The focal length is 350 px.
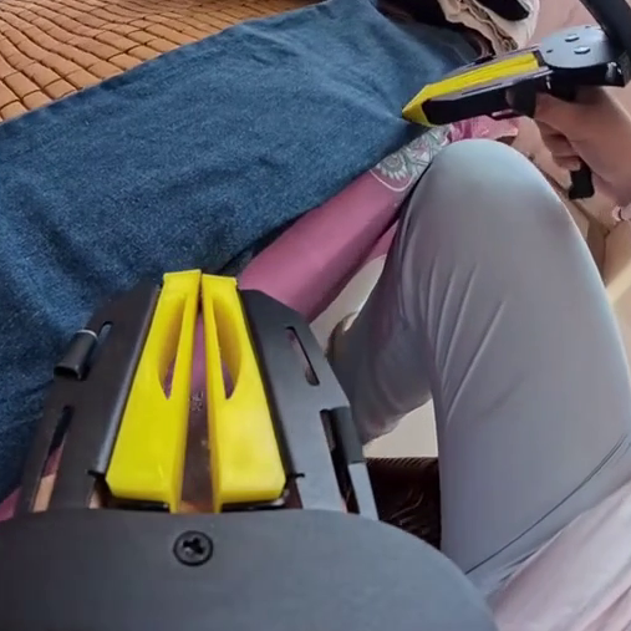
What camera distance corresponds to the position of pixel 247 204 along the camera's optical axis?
221mm

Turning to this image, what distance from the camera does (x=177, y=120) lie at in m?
0.237

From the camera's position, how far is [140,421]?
0.223ft

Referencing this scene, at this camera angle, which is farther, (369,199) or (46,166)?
(369,199)

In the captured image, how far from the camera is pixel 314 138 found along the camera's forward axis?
0.272 meters

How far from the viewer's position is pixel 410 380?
503 millimetres

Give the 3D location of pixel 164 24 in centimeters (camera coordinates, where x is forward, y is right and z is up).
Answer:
(34.7, -18.1, 40.7)

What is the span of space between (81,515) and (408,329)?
41.7 centimetres

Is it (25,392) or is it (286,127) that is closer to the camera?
(25,392)

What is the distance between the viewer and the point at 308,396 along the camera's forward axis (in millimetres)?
84

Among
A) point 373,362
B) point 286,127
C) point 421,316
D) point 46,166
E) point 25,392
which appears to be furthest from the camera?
point 373,362

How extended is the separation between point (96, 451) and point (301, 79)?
0.371 meters

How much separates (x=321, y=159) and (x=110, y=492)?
0.265 metres

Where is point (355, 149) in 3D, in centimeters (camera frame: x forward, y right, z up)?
(28.6, 4.0, 13.9)

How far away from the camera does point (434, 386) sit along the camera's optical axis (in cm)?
38.6

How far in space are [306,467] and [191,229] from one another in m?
0.171

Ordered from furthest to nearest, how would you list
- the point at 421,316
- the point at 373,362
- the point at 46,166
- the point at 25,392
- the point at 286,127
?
the point at 373,362
the point at 421,316
the point at 286,127
the point at 46,166
the point at 25,392

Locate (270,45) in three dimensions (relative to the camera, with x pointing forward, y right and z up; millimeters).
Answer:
(327, -31, 306)

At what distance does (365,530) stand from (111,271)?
17.9 cm

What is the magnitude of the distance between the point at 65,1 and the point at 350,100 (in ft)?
2.118

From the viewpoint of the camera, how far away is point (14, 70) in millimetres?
254

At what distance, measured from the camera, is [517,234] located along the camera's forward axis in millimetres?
306

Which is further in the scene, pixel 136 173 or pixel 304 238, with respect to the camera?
pixel 304 238
